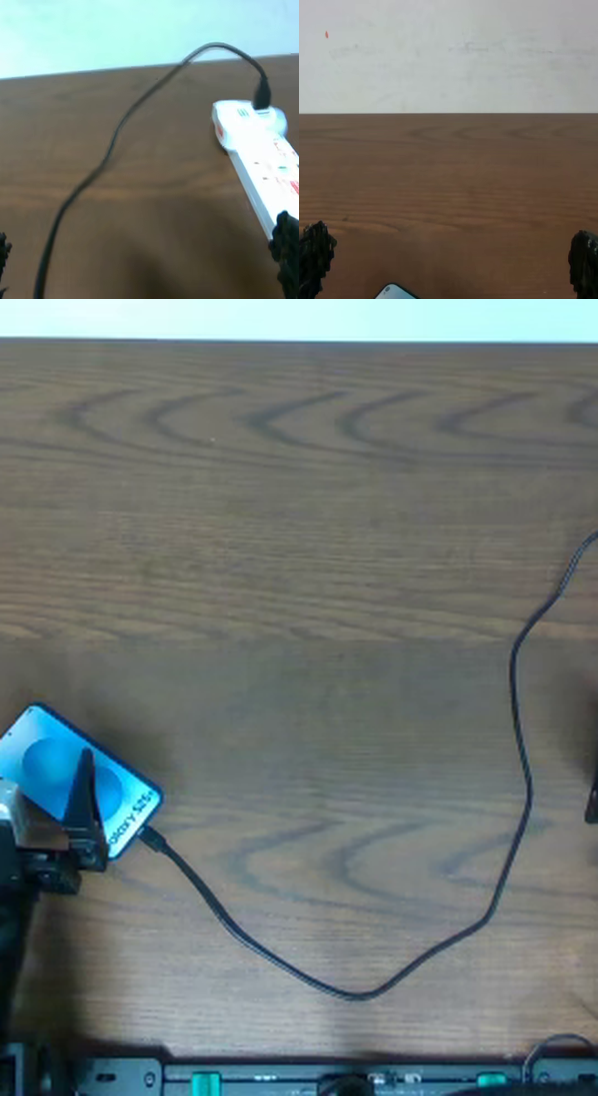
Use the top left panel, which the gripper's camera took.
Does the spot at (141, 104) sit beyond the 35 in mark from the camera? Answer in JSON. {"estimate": false}
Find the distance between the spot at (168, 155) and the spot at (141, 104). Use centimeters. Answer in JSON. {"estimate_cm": 13.5}
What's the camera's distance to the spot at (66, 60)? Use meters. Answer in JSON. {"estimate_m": 0.546}
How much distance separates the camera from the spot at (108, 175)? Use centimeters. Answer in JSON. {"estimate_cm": 31.7}
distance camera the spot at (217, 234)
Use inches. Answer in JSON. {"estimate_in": 10.0}
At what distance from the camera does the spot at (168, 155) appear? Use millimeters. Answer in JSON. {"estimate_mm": 341}
